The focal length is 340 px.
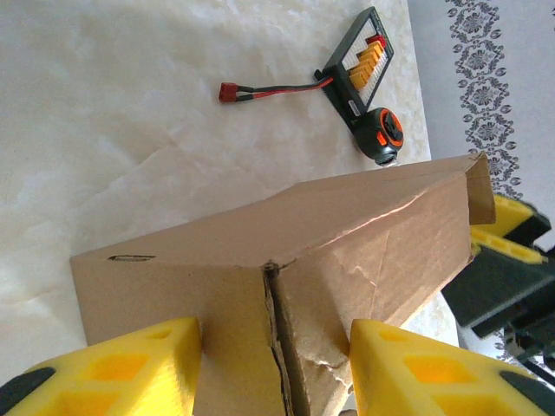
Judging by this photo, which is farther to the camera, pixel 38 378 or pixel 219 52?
pixel 219 52

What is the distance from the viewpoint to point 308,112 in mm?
334

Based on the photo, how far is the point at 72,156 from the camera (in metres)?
0.183

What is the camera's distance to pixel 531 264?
185mm

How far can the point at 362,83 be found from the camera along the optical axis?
369 mm

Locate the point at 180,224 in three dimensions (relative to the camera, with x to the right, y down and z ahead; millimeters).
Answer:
(-60, 9, 227)

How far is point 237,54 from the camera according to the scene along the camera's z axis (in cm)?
27.3

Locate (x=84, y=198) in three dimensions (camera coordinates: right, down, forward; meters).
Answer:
(-0.103, -0.007, 0.186)

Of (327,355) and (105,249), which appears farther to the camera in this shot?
(105,249)

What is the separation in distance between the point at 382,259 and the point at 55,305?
162mm

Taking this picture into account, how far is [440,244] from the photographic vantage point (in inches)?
6.08

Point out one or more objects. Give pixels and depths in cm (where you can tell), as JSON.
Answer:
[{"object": "orange-and-black tape measure", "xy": [385, 134], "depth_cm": 36.3}, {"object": "red-and-black cable", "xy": [277, 87]}, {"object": "black connector board", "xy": [364, 56], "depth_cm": 38.6}]

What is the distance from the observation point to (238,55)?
27.4cm

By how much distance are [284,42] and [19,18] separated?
0.691ft

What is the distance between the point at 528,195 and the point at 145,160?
59.6cm

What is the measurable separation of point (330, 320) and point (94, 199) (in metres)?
0.156

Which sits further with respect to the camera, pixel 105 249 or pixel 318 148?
pixel 318 148

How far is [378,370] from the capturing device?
0.070 m
